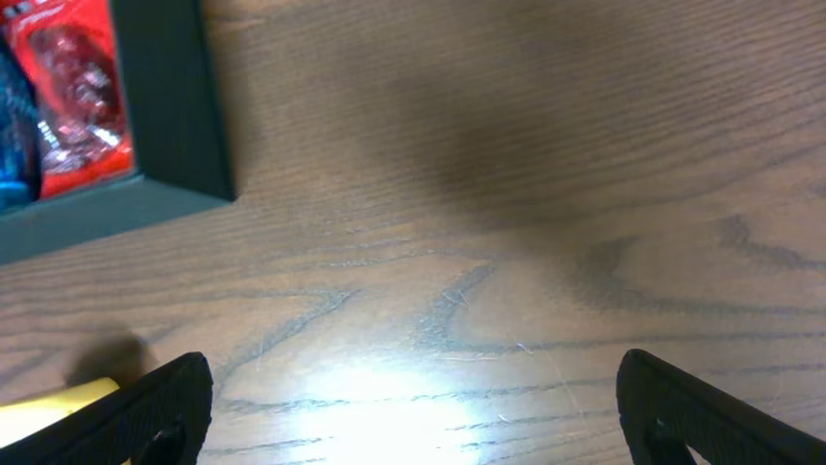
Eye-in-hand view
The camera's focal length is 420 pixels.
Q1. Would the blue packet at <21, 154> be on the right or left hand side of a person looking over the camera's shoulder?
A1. left

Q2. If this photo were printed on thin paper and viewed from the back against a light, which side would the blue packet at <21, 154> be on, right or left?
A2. right

